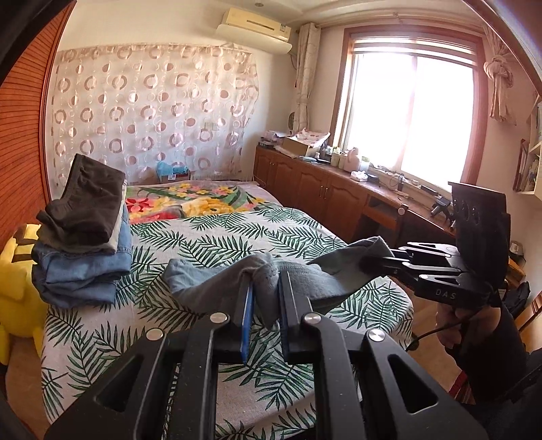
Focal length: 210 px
Let me know the depth of the spot at pixel (390, 74). No need to be exact.
About 4 ft from the camera.

Is the spot at pixel (172, 179) further back in the scene than the spot at pixel (208, 179)? (Y/N)
N.

Seen from the camera, which is farther off, the spot at pixel (417, 215) or the spot at pixel (240, 48)?
It's the spot at pixel (240, 48).

What distance is the spot at pixel (194, 78) from the camera at? No need to be exact.
Its depth is about 5 ft.

What distance is the spot at pixel (183, 132) from the camera at? No need to be exact.
Somewhere near 6 ft.

What's the distance between the spot at pixel (240, 48) and the spot at pixel (417, 215)? No need to be exact.
About 7 ft, straight-line.

